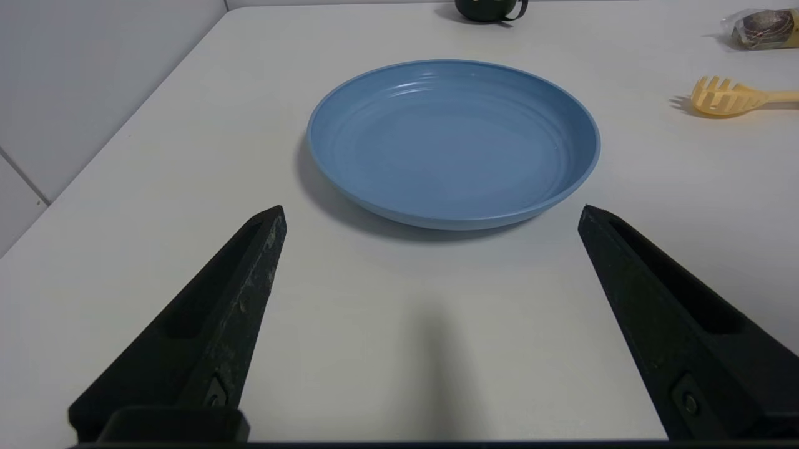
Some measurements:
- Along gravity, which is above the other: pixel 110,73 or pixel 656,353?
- pixel 656,353
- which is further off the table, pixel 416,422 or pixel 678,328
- pixel 678,328
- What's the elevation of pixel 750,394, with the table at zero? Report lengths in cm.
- 11.0 cm
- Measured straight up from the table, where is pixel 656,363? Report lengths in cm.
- 9.2 cm
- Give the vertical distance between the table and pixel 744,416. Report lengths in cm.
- 10.7 cm
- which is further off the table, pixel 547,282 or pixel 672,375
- pixel 672,375
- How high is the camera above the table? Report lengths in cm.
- 17.4 cm
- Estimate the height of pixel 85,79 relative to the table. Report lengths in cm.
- 4.4 cm
